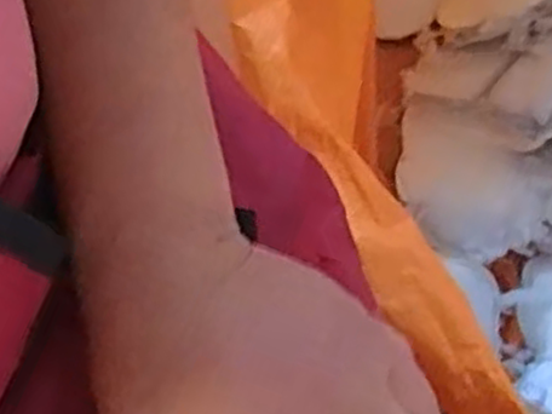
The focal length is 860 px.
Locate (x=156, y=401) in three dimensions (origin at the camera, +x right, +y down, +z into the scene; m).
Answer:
(-0.036, 0.059, 0.270)

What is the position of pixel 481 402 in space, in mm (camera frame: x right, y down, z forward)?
(139, 132, 575)

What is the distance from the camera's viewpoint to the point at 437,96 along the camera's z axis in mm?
778

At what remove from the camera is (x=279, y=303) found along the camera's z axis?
0.29m

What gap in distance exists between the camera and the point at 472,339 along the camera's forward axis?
0.56 meters

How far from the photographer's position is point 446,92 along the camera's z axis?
30.49 inches

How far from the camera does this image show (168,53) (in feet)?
0.98

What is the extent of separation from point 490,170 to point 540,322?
0.14m

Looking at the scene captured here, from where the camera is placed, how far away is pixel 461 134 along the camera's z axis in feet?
2.56

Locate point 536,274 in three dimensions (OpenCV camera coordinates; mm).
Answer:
(236, 61, 762)

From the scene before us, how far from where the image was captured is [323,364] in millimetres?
279

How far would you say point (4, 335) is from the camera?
10.47 inches

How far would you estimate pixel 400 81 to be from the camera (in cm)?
82.3
